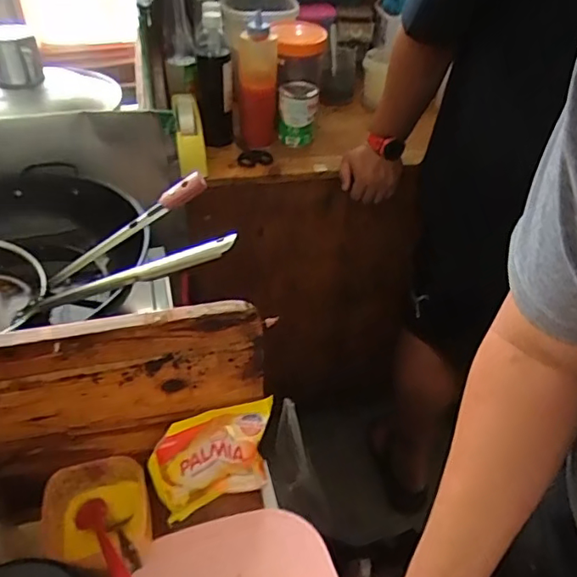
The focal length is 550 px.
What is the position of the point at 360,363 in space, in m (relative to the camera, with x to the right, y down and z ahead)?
(0.166, 0.174, 1.272)

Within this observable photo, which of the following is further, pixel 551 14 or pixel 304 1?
pixel 304 1

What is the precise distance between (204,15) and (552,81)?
0.554 m

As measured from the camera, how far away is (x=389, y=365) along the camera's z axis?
4.270ft

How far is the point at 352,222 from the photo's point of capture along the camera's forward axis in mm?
1100

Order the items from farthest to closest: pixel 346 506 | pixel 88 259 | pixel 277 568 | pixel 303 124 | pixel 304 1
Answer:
pixel 346 506
pixel 304 1
pixel 303 124
pixel 88 259
pixel 277 568

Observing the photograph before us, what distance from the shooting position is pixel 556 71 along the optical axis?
0.797 metres

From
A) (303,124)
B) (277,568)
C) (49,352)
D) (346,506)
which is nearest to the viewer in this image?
(49,352)

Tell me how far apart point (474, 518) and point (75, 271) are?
0.532 m

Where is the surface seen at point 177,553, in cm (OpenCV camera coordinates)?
(-11.5, 27.6, 57.3)

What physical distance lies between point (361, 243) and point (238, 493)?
0.639 metres

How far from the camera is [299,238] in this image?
42.73 inches

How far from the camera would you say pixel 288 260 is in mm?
1101

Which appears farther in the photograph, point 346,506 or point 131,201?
point 346,506

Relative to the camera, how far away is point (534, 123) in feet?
2.796

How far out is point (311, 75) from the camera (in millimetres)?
1056

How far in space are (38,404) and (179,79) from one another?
707 millimetres

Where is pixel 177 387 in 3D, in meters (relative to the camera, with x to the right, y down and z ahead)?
(-0.107, 0.096, 0.532)

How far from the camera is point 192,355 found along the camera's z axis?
506 mm

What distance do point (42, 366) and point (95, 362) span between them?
4.3cm

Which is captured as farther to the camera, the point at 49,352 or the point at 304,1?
the point at 304,1

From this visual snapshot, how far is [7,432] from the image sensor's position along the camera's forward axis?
0.517m

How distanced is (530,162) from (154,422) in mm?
722
